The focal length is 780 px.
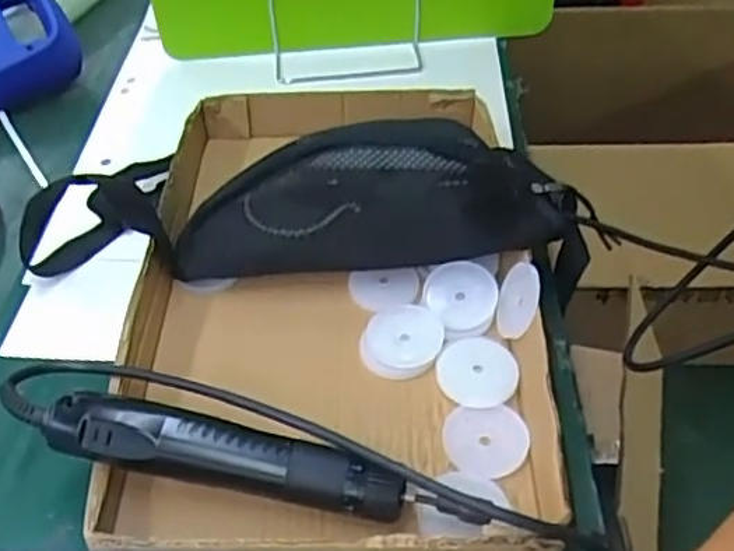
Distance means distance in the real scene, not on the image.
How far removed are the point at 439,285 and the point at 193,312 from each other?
0.178 metres

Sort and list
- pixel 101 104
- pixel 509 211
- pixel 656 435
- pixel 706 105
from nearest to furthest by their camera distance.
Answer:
pixel 509 211
pixel 101 104
pixel 656 435
pixel 706 105

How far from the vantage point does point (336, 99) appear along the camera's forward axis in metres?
0.690

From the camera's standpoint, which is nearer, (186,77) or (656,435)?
(186,77)

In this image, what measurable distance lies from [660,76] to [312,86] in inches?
31.26

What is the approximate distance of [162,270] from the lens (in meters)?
0.557

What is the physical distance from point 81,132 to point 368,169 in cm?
37.3

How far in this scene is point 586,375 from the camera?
3.328 feet

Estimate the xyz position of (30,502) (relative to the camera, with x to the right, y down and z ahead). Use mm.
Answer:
(-197, 133, 454)

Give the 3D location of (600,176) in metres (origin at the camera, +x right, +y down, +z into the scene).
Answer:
(0.318, -0.134, 1.057)

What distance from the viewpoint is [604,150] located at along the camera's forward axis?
104.2 centimetres

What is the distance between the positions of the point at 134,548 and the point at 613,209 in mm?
863

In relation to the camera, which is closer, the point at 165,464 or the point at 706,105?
the point at 165,464

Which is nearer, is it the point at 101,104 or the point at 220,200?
the point at 220,200

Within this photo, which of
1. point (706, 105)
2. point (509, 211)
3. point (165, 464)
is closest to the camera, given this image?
point (165, 464)

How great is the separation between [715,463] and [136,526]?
1074mm

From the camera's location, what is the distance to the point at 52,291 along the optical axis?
58.3cm

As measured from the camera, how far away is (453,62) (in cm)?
78.9

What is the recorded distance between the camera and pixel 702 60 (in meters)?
1.326

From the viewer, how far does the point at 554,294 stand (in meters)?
0.570

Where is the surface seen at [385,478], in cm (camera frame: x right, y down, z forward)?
(1.0, 11.0, 41.9)

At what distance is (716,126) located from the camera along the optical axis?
4.662 feet

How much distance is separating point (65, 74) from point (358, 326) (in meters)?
0.450
